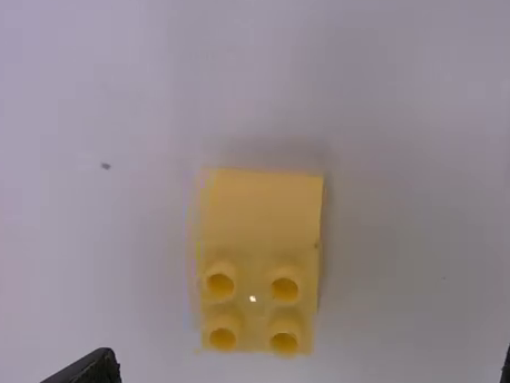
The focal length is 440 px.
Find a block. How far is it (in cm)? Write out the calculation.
Location: (258, 262)
Opposite edges: (252, 351), (259, 169)
Apparent size = sqrt((259 - 252)^2 + (351 - 169)^2) = 182 px
True size: about 4.8 cm
Depth = focal length * true size / apparent size = 440 * 4.8 / 182 = 11.6 cm
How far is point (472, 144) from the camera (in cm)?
11.5
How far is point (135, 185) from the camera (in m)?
0.126
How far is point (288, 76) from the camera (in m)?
0.112
